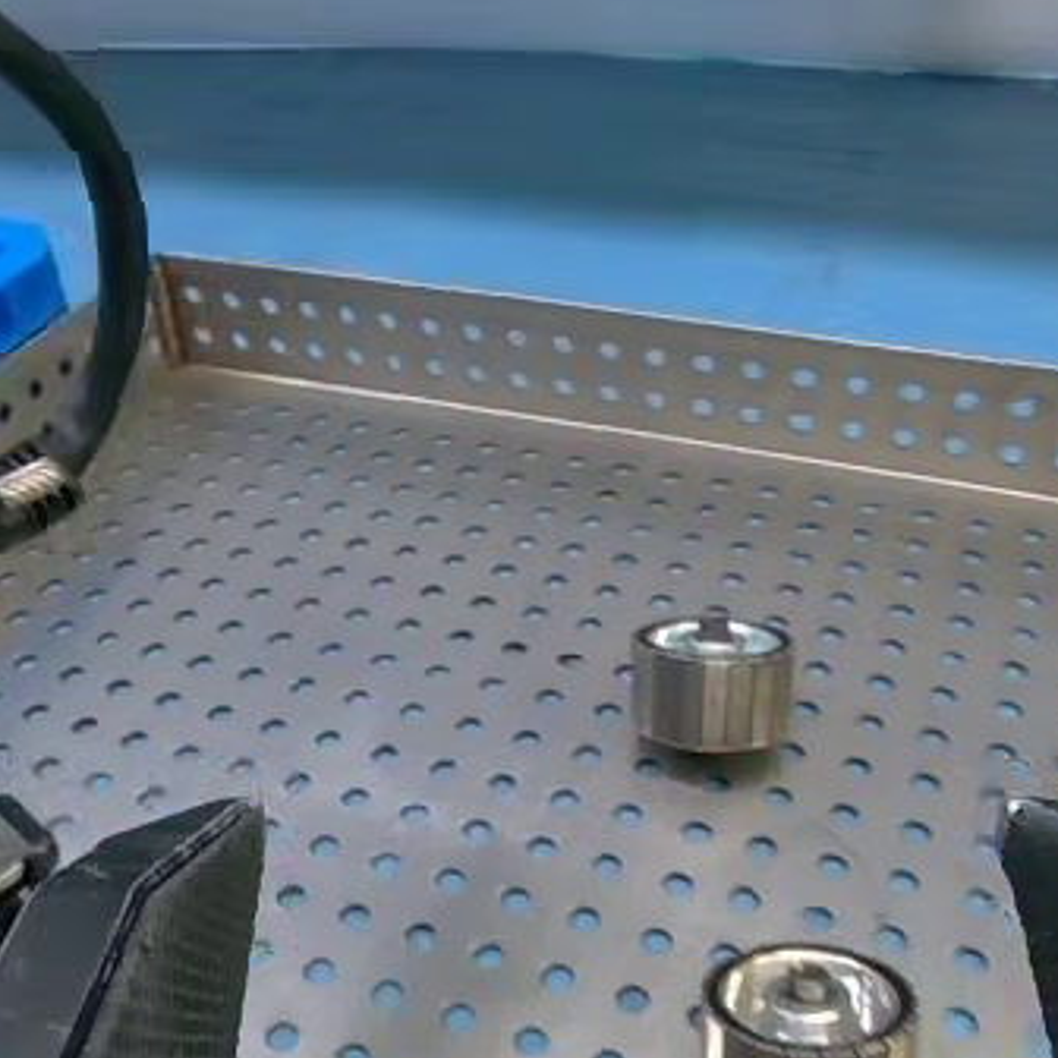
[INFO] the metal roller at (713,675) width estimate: 1.3 inches
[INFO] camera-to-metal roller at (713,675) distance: 10.5 inches
